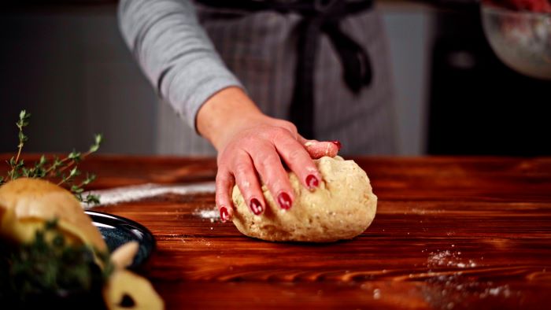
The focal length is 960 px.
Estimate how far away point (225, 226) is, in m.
0.992
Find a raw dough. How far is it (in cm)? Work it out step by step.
Pixel: (314, 207)
Edges: (237, 227), (372, 193)
Span in pixels = sqrt((372 - 237)^2 + (227 - 193)^2) = 139 px
True span: about 13.5 cm
Distance = focal length * true span / span in pixels = 960 * 13.5 / 139 = 93.2 cm
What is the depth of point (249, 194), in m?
0.929
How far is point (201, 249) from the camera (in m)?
0.923
